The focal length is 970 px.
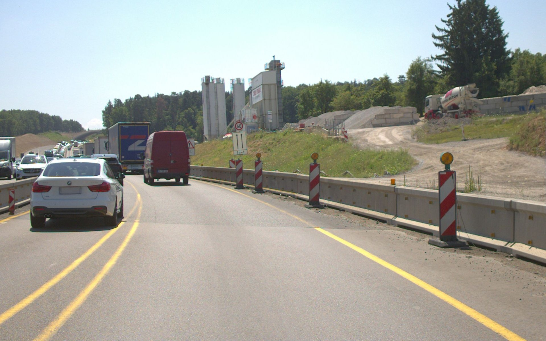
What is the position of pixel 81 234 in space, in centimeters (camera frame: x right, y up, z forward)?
(-375, -132, 1922)

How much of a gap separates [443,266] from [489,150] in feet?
166

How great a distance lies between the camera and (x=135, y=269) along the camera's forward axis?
43.0ft

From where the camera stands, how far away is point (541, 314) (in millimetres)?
9220

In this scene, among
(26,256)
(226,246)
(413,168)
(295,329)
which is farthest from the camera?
(413,168)

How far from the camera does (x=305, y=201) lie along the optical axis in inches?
1173

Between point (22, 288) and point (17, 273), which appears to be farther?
point (17, 273)

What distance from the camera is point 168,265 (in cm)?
1358

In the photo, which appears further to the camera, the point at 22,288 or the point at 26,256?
the point at 26,256

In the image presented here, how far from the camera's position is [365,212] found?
74.6 ft

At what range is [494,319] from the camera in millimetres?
8943

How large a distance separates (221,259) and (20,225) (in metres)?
9.17

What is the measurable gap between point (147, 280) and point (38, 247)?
4.98 metres

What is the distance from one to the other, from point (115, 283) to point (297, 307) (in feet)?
9.88

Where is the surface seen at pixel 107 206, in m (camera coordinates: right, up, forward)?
(-3.29, -0.79, 19.63)

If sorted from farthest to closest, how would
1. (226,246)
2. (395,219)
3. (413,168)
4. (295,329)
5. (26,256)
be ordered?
1. (413,168)
2. (395,219)
3. (226,246)
4. (26,256)
5. (295,329)

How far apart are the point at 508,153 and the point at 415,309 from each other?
1980 inches

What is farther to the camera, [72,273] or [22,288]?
[72,273]

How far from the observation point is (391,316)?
357 inches

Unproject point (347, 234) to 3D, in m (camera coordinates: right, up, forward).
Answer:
(1.43, -1.26, 18.18)

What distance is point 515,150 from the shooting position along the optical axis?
195 ft

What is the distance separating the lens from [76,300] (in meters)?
10.4

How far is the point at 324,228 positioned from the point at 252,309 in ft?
34.6
